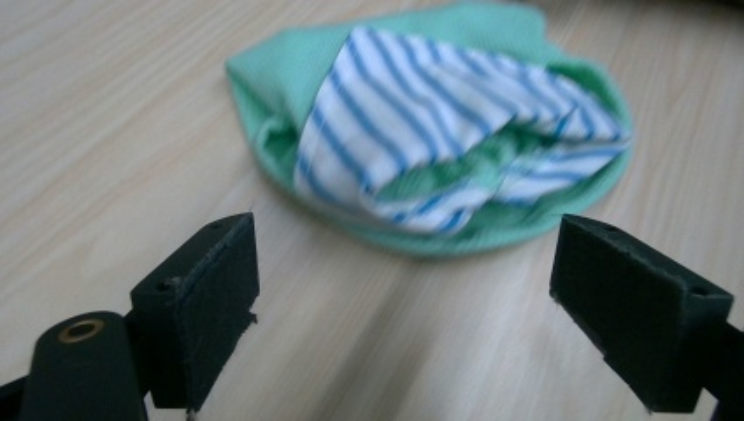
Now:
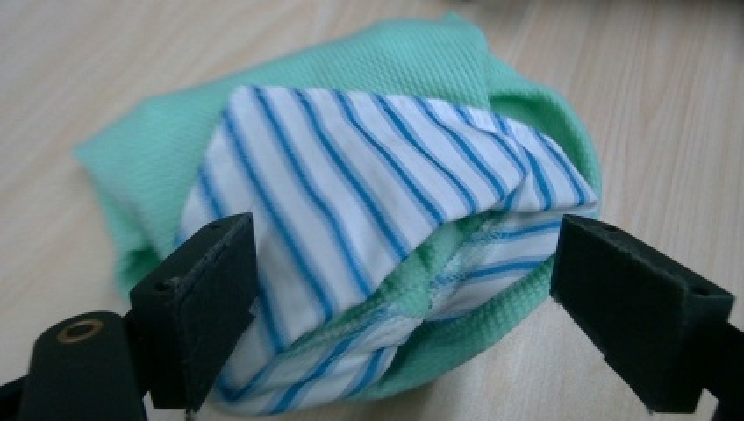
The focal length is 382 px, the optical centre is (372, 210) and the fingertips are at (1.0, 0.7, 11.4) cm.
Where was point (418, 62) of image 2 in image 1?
[491, 28]
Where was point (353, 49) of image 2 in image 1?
[442, 12]
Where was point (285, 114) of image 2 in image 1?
[392, 48]
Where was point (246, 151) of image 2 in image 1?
[365, 65]
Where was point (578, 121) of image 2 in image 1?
[616, 85]
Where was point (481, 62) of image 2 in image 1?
[539, 33]
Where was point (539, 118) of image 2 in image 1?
[584, 84]
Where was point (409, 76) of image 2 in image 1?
[486, 33]
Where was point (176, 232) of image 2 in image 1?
[310, 111]
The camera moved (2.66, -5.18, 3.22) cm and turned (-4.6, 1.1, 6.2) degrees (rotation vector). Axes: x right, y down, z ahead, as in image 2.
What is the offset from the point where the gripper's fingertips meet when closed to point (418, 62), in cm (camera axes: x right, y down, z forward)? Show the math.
In image 1: (491, 28)
Lens distortion: small
Corrected for the turn = (491, 28) rotated by (4.6, -1.1, -6.2) degrees = (465, -22)
Shift in y = -22 - 62 = -84 px
Pixels from centre = -22 - 210 = -232 px
Depth = (focal length * move down - pixels from centre * move ahead) / shift = (382 * (-5.18) - (-232) * 3.22) / (-84) = (-1978.76 - (-747.04)) / (-84) = -1231.72 / (-84) = 14.7 cm
Right of the camera = (x - centre x) * depth / focal length = (418 - 372) * 14.7 / 382 = 1.8 cm
Down from the camera = (y - centre y) * depth / focal length = (62 - 210) * 14.7 / 382 = -5.7 cm
Offset = (right, down, depth) - fingertips = (1.8, -5.7, 14.7) - (1.0, 0.7, 11.4) = (0.8, -6.4, 3.3) cm
If I closed now, would that point be between the fingertips? no
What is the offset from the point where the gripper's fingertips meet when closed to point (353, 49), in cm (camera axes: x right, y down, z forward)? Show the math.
In image 1: (442, 12)
Lens distortion: small
Corrected for the turn = (442, 12) rotated by (4.6, -1.1, -6.2) degrees = (413, -34)
Shift in y = -34 - 49 = -83 px
Pixels from centre = -34 - 210 = -244 px
Depth = (focal length * move down - pixels from centre * move ahead) / shift = (382 * (-5.18) - (-244) * 3.22) / (-83) = (-1978.76 - (-785.68)) / (-83) = -1193.08 / (-83) = 14.4 cm
Right of the camera = (x - centre x) * depth / focal length = (353 - 372) * 14.4 / 382 = -0.7 cm
Down from the camera = (y - centre y) * depth / focal length = (49 - 210) * 14.4 / 382 = -6.1 cm
Offset = (right, down, depth) - fingertips = (-0.7, -6.1, 14.4) - (1.0, 0.7, 11.4) = (-1.7, -6.8, 3.0) cm
If I closed now, would that point be between the fingertips? no
